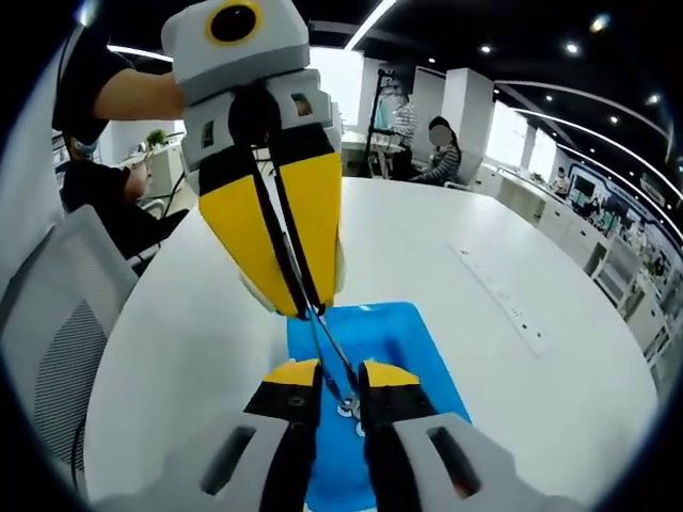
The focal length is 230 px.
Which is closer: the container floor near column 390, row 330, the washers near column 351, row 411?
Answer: the washers
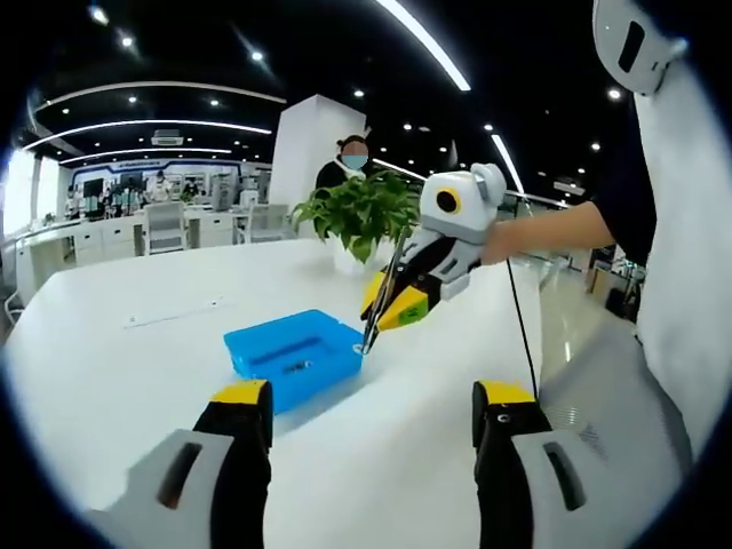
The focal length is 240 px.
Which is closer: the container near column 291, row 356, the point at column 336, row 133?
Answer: the container near column 291, row 356
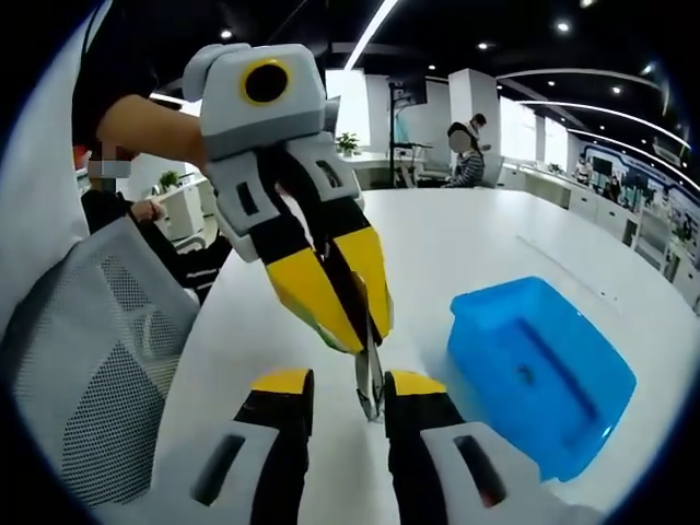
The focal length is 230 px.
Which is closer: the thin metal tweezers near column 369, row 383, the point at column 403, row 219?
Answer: the thin metal tweezers near column 369, row 383
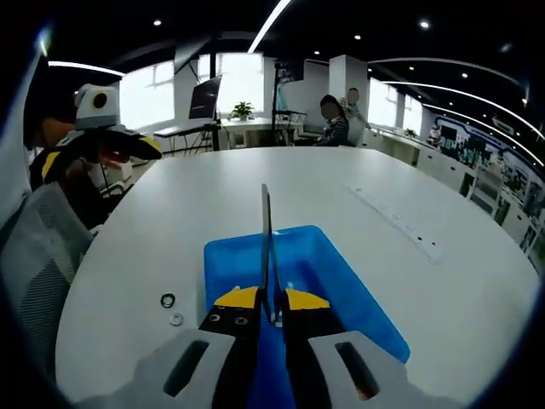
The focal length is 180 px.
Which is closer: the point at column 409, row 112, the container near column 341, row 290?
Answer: the container near column 341, row 290
